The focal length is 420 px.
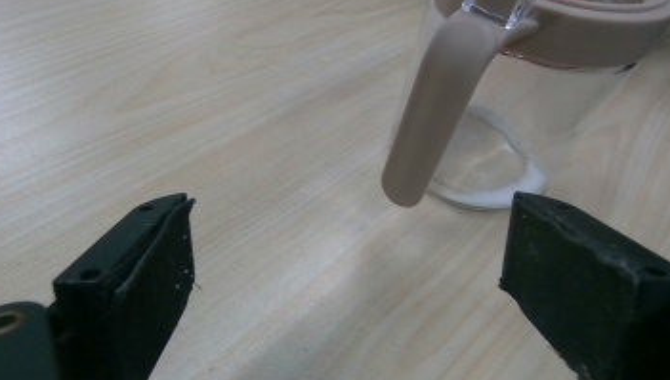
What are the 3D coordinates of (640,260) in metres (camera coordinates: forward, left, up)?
(0.069, -0.049, -0.011)

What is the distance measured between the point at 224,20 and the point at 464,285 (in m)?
0.23

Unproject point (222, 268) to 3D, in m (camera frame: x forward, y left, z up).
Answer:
(0.155, 0.043, -0.030)

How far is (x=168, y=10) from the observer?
27.7 centimetres

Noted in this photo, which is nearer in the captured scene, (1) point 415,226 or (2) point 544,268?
(2) point 544,268

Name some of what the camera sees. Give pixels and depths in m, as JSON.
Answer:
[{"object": "pinkish latch", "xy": [432, 119], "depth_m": 0.131}]

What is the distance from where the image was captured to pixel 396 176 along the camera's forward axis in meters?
0.15

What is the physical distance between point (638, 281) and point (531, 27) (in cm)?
8.7

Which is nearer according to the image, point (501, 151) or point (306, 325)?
point (306, 325)

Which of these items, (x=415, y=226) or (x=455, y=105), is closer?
(x=455, y=105)

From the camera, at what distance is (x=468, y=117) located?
16.4 centimetres

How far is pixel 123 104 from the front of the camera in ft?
0.68

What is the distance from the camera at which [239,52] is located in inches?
9.96

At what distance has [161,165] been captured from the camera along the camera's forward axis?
185 mm

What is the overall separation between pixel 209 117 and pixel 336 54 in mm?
100

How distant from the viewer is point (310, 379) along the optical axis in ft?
0.44

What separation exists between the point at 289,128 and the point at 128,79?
95 millimetres

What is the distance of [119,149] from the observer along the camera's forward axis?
0.612 feet
